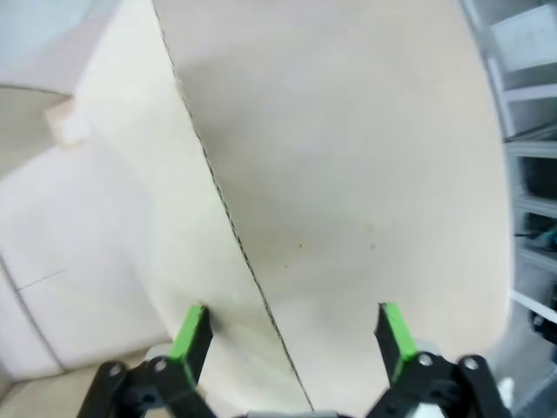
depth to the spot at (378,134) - 11.3 inches
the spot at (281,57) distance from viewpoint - 10.5 inches
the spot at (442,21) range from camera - 10.4 inches
